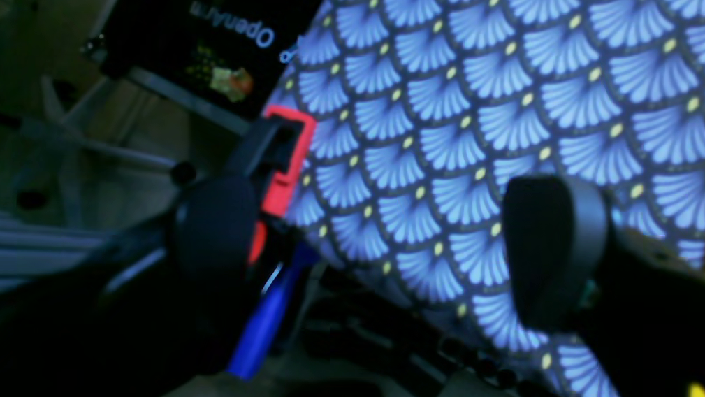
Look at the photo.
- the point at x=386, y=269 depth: 17.8 centimetres
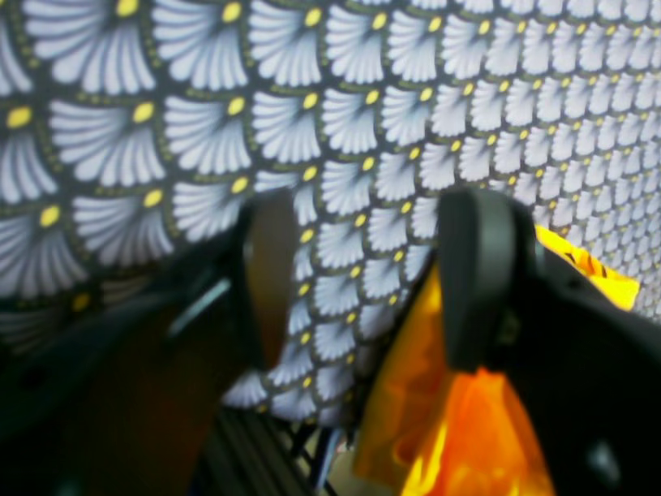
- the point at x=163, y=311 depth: 7.8 centimetres
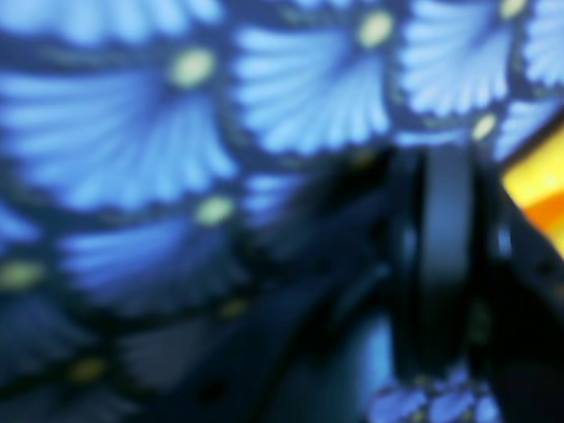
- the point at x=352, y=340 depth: 8.5 centimetres
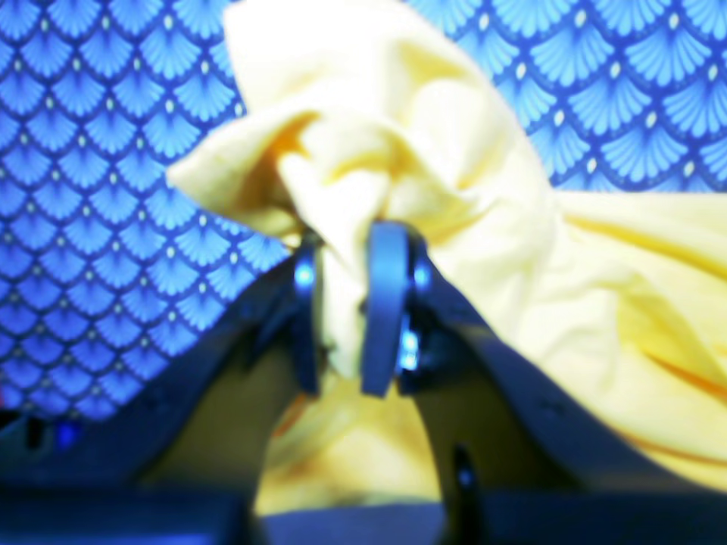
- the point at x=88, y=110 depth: 22.5 centimetres
